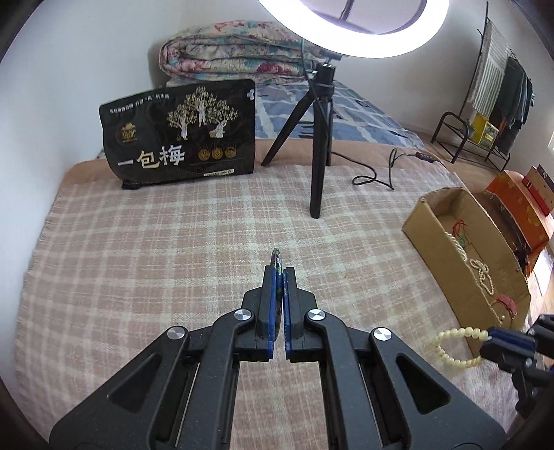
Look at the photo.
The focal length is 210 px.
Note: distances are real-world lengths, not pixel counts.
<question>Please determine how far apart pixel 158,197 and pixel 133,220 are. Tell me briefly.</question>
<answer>Straight line: 2.1 inches.</answer>
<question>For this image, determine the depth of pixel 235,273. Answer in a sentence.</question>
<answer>The depth is 8.6 inches.</answer>
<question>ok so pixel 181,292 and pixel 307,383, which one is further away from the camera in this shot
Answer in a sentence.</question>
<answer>My answer is pixel 181,292.</answer>
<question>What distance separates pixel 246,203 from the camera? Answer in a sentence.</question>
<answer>The camera is 11.4 inches from pixel 246,203.</answer>
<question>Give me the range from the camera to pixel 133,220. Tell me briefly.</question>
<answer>Maybe 9.7 inches.</answer>
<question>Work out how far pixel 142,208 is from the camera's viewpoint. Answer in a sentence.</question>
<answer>It's about 10.4 inches away.</answer>
